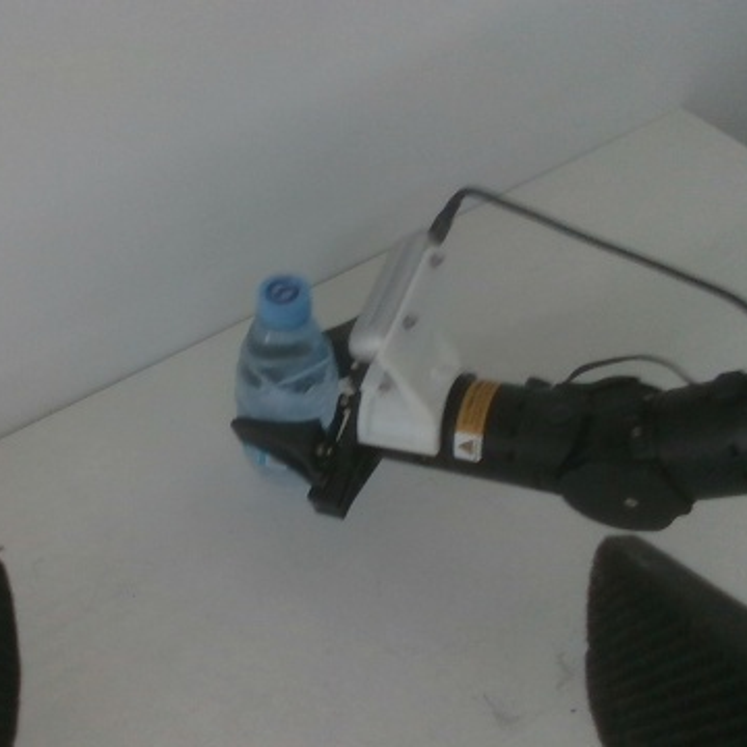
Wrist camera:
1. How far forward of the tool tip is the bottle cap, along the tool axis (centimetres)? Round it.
42 centimeters
